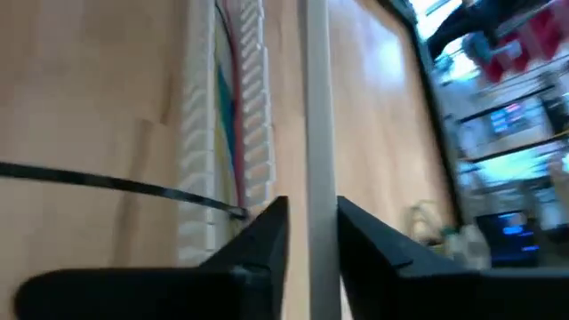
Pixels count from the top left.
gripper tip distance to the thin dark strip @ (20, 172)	150 mm.
